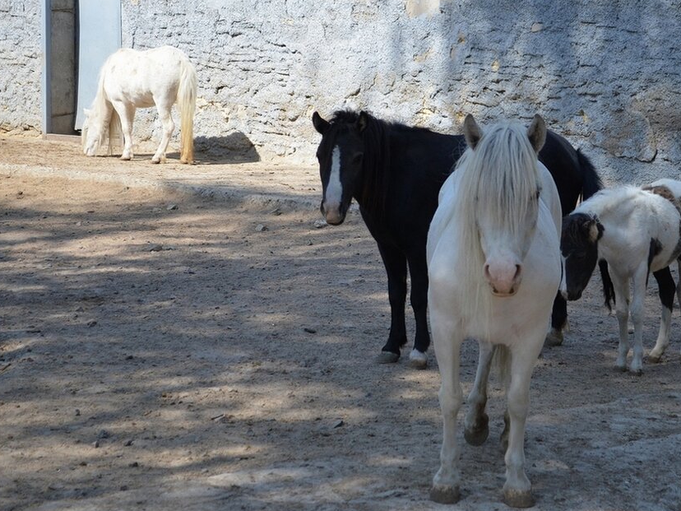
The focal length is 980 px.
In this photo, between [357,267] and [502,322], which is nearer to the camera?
[502,322]

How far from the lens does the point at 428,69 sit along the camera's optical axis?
10.9 m

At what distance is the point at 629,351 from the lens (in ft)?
19.7

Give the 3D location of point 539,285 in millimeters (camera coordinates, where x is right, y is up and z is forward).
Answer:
(738, -110, 3602)

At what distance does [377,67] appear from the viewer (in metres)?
11.4

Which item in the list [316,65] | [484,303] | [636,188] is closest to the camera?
[484,303]

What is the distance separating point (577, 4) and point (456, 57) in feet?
4.94

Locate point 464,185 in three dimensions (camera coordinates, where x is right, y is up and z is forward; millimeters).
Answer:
(447, 252, 3526)

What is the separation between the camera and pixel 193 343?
604cm

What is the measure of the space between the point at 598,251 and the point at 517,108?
5.02m

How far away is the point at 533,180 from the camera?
3.45 m

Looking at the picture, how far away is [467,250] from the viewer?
11.7ft

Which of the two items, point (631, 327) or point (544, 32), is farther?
point (544, 32)

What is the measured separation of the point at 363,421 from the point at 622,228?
1885mm

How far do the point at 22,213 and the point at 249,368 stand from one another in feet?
15.5

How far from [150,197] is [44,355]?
451 centimetres

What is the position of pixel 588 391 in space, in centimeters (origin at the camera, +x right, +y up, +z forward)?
(135, -74, 527)

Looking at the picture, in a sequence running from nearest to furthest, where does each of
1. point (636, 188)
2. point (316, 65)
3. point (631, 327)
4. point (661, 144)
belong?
point (636, 188) → point (631, 327) → point (661, 144) → point (316, 65)

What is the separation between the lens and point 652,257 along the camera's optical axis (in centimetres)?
553

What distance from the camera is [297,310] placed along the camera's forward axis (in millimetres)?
6722

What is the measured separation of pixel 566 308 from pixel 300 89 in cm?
656

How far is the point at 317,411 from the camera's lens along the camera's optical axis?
4960 mm

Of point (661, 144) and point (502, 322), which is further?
point (661, 144)
